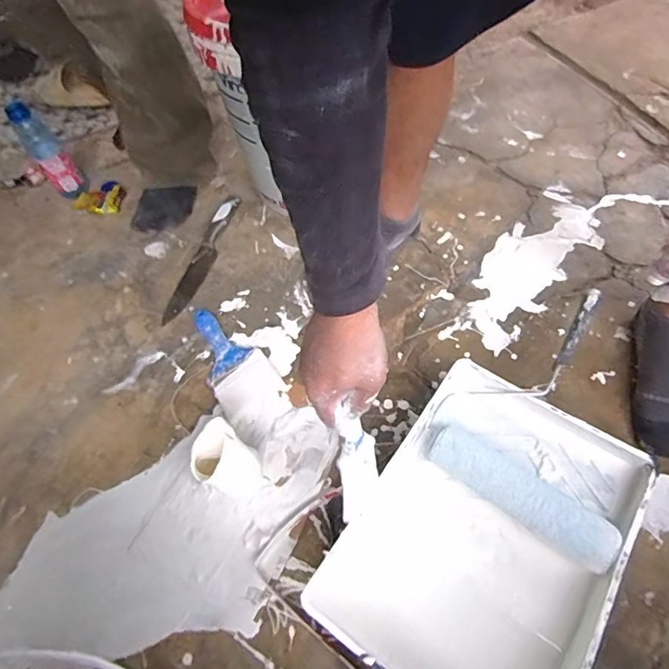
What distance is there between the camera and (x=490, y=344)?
78.5cm

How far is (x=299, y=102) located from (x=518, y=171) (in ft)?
2.680

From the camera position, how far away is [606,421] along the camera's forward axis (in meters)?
0.684

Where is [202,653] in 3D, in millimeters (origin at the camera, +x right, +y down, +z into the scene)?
(-153, 375, 604)

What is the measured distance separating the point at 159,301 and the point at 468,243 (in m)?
0.588

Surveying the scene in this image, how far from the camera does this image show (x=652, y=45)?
3.788ft

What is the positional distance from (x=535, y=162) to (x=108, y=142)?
1.032 m

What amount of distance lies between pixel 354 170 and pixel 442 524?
445 mm

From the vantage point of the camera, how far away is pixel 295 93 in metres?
0.316

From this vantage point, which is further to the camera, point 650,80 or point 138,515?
point 650,80

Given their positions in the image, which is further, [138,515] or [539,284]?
[539,284]

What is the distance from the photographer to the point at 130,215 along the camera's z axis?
1052 mm

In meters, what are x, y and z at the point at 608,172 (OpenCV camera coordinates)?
(0.573, -0.339, 0.956)

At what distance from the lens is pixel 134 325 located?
2.919 feet

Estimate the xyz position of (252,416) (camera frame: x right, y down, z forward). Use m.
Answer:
(-0.123, 0.124, 0.763)

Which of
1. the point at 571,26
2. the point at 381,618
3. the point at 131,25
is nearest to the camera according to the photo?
the point at 381,618

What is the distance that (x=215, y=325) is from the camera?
2.841 ft

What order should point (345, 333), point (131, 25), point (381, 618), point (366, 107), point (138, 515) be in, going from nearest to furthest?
point (366, 107)
point (345, 333)
point (381, 618)
point (138, 515)
point (131, 25)

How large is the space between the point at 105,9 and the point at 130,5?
41 mm

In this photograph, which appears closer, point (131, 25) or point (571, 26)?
point (131, 25)

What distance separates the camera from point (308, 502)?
0.670 metres

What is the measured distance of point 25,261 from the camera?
3.331 feet

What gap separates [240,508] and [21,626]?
0.284 m
